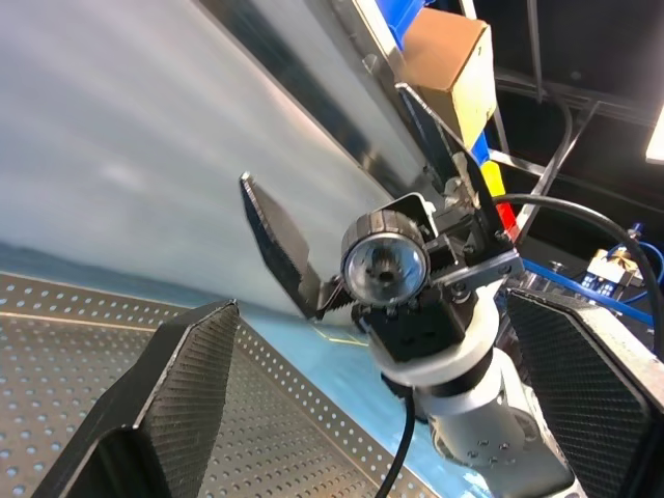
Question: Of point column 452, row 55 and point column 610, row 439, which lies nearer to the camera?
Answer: Point column 610, row 439.

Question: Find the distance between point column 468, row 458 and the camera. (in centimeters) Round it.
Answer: About 23 cm.

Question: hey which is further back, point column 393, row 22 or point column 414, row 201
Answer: Point column 393, row 22.

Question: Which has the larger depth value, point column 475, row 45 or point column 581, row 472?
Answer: Point column 475, row 45.

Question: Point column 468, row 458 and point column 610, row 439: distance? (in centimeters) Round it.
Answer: About 19 cm.

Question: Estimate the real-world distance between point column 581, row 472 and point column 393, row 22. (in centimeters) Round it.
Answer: About 70 cm.

